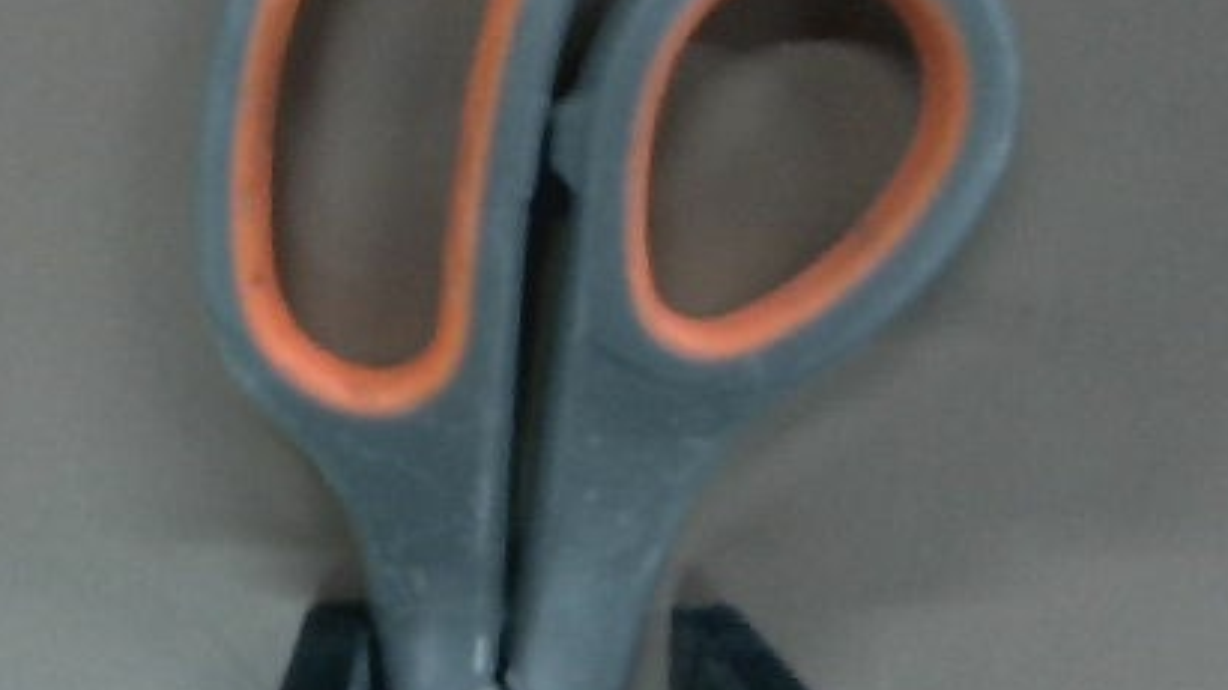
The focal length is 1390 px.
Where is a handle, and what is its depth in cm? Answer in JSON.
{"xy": [404, 434], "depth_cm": 13.8}
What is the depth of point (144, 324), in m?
0.149
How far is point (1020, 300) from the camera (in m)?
0.146
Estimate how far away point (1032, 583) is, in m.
0.150
